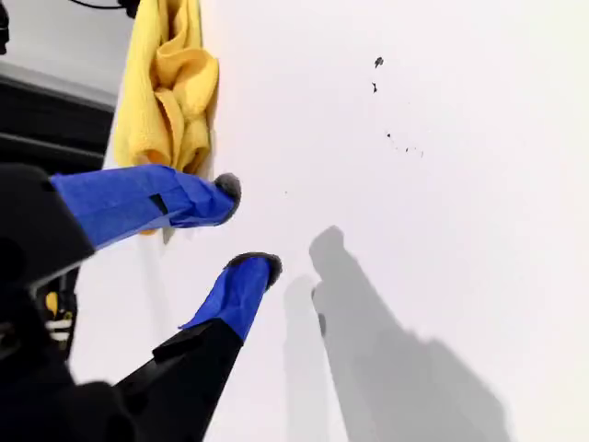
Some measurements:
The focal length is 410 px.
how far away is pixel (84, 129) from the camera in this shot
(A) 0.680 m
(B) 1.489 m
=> (B) 1.489 m
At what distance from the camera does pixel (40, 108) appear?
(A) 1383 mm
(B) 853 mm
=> (A) 1383 mm
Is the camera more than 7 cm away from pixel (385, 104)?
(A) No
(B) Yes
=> (B) Yes
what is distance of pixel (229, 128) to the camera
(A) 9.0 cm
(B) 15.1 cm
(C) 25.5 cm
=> (C) 25.5 cm
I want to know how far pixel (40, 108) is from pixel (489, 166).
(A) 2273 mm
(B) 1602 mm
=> (B) 1602 mm
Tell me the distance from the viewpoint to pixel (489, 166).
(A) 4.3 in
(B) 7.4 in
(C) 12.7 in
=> (A) 4.3 in
